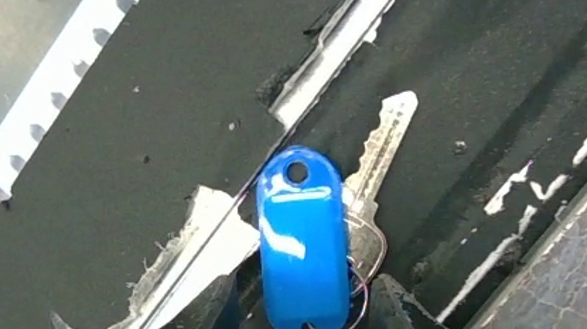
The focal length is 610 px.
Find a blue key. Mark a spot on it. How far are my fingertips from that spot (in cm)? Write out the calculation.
Where the fingertips would meet: pixel (303, 286), depth ≈ 15.0 cm
Blue key: pixel (297, 191), depth ≈ 14.2 cm
Ahead = object depth - fingertip depth = 14.2 - 15.0 = -0.8 cm
Right of the fingertips ≈ -0.1 cm
Down from the fingertips ≈ -2.3 cm
Total distance = sqrt(ahead^2 + right^2 + down^2) = sqrt((-0.8)^2 + (-0.1)^2 + (-2.3)^2) = 2.4 cm
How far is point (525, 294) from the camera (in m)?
0.149
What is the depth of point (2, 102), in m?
0.169
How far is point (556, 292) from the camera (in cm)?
14.7
